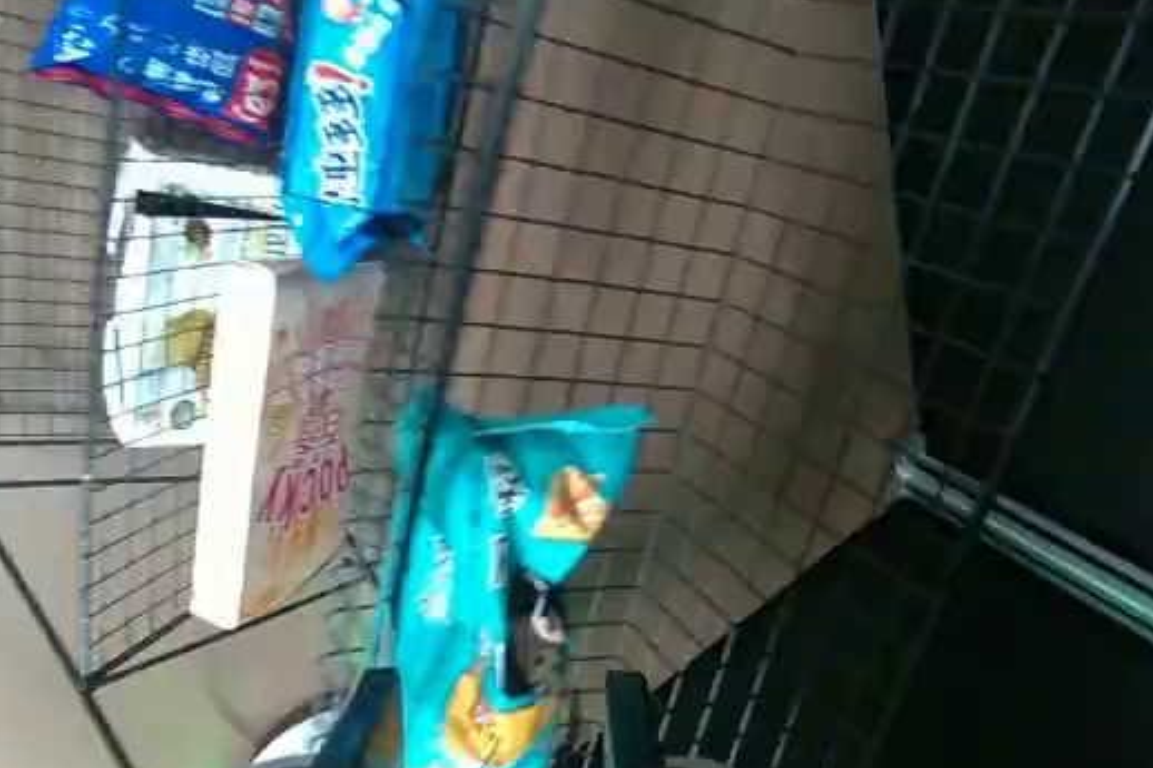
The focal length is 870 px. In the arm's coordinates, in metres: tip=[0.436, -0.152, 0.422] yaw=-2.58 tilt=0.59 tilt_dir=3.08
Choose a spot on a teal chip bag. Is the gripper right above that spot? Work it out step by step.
Teal chip bag: at (519, 497)
Where the gripper would land: (410, 565)
Gap right in the picture ≈ 0.022 m
Gap up in the picture ≈ 0.017 m
Picture right, in the arm's axes = (cos(yaw), sin(yaw)) = (cos(-2.58), sin(-2.58)) = (-0.846, -0.533)
Picture up, in the arm's axes = (-sin(yaw), cos(yaw)) = (0.533, -0.846)
Move = gap right × picture right + gap up × picture up = 0.022 × (-0.846, -0.533) + 0.017 × (0.533, -0.846) = (-0.010, -0.026) m
New position = tip + move = (0.436, -0.152) + (-0.010, -0.026) = (0.426, -0.178) m
Distance to move = √((-0.010)² + (-0.026)²) = 0.028 m
Lined up (within 0.02 m)? 0.028 ≥ 0.02, so no
